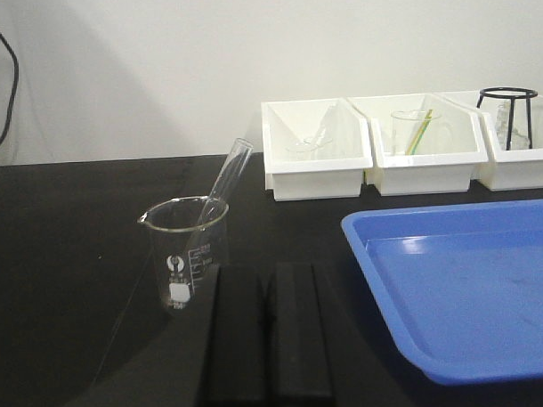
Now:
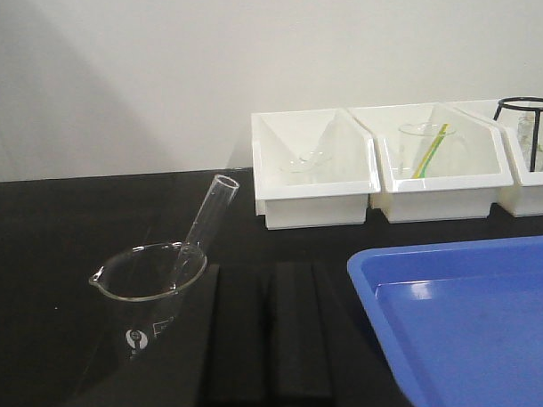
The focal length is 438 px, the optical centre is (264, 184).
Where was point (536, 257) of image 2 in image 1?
[502, 219]
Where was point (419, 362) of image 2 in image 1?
[396, 293]
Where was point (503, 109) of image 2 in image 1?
[484, 97]
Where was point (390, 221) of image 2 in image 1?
[381, 194]
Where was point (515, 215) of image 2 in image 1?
[492, 189]
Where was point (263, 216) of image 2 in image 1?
[271, 190]
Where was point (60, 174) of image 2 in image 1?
[90, 157]
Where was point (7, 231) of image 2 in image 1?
[50, 202]
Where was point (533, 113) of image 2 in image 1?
[509, 100]
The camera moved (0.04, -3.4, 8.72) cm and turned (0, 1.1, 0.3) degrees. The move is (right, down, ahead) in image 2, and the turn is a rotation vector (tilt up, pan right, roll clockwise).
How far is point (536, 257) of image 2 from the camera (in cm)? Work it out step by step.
Match in image 1: (502, 219)
Lens distortion: small
With the camera's turn undone = (502, 219) rotated by (0, -1.1, -0.3) degrees = (491, 217)
Shift in x = 491 - 536 = -45 px
Pixels from centre = 491 - 264 = 227 px
Depth = (focal length * move right - pixels from centre * move ahead) / shift = (438 * 0.04 - 227 * 8.72) / (-45) = (17.52 - 1979.44) / (-45) = -1961.92 / (-45) = 43.6 cm
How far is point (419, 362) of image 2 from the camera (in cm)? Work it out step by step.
Match in image 1: (396, 293)
Lens distortion: small
With the camera's turn undone = (396, 293) rotated by (0, -1.1, -0.3) degrees = (387, 292)
Shift in y = 292 - 362 = -70 px
Pixels from centre = 292 - 184 = 108 px
Depth = (focal length * move down - pixels from centre * move ahead) / shift = (438 * (-3.4) - 108 * 8.72) / (-70) = (-1489.2 - 941.76) / (-70) = -2430.96 / (-70) = 34.7 cm
